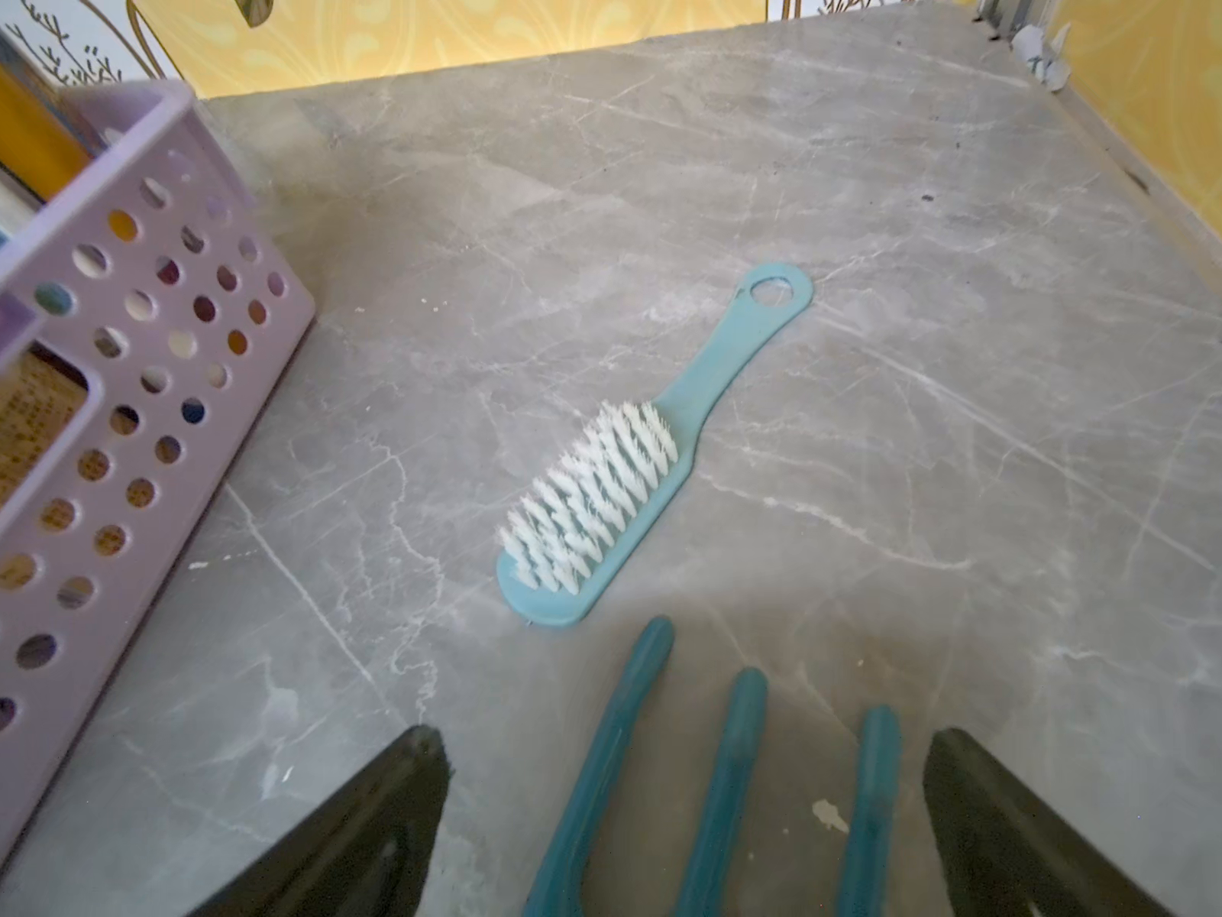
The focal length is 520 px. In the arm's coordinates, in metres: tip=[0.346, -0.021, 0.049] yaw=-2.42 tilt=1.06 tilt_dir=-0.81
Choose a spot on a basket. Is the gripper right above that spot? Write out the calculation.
Basket: pixel (85, 444)
Spot straight below the gripper: (688, 777)
Offset right in the picture: about -0.159 m
Offset up in the picture: about 0.068 m
Picture right, in the arm's axes = (cos(yaw), sin(yaw)) = (cos(-2.42), sin(-2.42)) = (-0.751, -0.661)
Picture up, in the arm's axes = (-sin(yaw), cos(yaw)) = (0.661, -0.751)
Move = offset right * picture right + offset up * picture up = -0.159 * (-0.751, -0.661) + 0.068 * (0.661, -0.751) = (0.164, 0.054) m
New position = tip + move = (0.346, -0.021) + (0.164, 0.054) = (0.510, 0.033) m
Distance to move = sqrt(0.164^2 + 0.054^2) = 0.173 m
Lined up (within 0.02 m)? 0.173 >= 0.02, so no
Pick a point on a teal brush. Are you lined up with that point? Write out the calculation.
Teal brush: pixel (601, 501)
Spot straight below the gripper: (688, 777)
Offset right in the picture: about -0.026 m
Offset up in the picture: about 0.068 m
Picture right, in the arm's axes = (cos(yaw), sin(yaw)) = (cos(-2.42), sin(-2.42)) = (-0.751, -0.661)
Picture up, in the arm's axes = (-sin(yaw), cos(yaw)) = (0.661, -0.751)
Move = offset right * picture right + offset up * picture up = -0.026 * (-0.751, -0.661) + 0.068 * (0.661, -0.751) = (0.064, -0.034) m
New position = tip + move = (0.346, -0.021) + (0.064, -0.034) = (0.410, -0.055) m
Distance to move = sqrt(0.064^2 + (-0.034)^2) = 0.072 m
Lined up (within 0.02 m)? 0.072 >= 0.02, so no
